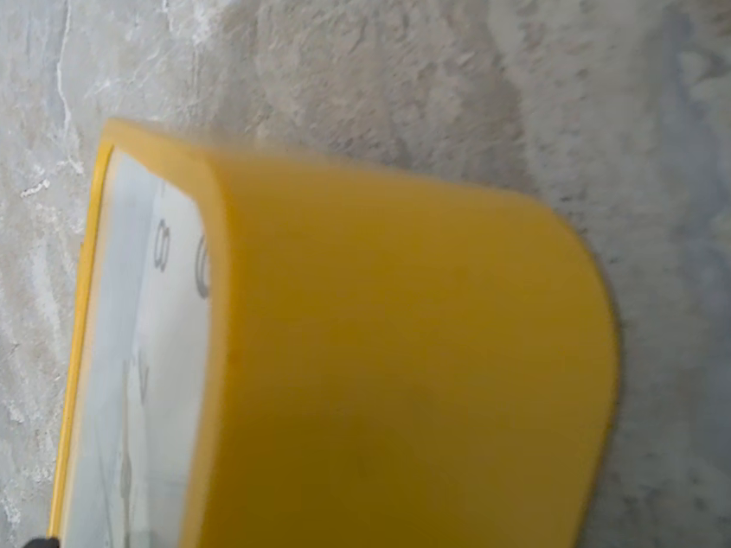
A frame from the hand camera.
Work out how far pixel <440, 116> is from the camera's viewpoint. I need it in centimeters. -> 11.6
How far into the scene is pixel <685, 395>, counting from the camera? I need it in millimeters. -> 98
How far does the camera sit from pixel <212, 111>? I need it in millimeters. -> 153
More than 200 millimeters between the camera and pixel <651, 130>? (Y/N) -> N.
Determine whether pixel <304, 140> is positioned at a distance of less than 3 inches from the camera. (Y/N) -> N.
